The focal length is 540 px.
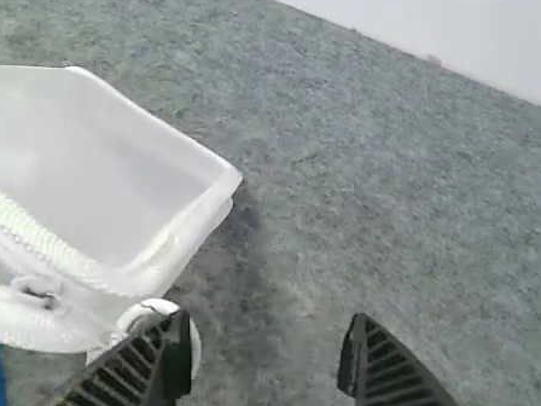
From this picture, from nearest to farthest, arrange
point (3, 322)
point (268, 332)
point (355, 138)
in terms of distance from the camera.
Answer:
point (3, 322), point (268, 332), point (355, 138)

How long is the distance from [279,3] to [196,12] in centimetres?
7.9

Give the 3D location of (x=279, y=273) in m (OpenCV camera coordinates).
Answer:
(0.005, 0.041, 0.317)

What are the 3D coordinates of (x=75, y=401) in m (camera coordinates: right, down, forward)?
(-0.033, 0.033, 0.089)

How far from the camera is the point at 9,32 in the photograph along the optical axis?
389mm

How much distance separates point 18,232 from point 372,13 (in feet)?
1.345

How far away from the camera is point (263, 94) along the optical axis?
40.6cm

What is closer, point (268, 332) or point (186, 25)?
point (268, 332)

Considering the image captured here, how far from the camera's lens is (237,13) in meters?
0.460

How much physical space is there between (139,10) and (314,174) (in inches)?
8.00

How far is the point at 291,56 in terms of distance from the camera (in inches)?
17.38

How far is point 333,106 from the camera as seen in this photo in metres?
0.416

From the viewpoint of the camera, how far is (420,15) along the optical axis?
1.550 ft

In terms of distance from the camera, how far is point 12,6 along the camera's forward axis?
1.343 feet

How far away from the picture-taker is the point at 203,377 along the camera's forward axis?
0.263 m

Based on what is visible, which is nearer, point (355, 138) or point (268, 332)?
point (268, 332)

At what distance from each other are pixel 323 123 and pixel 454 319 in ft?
0.538

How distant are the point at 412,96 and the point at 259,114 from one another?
0.132m

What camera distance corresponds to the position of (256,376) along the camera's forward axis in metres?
0.269

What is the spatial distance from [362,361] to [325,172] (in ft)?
0.890

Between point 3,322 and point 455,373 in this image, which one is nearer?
point 3,322

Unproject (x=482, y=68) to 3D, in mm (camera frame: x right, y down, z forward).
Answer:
(181, -115, 484)

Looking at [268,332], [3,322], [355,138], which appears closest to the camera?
[3,322]
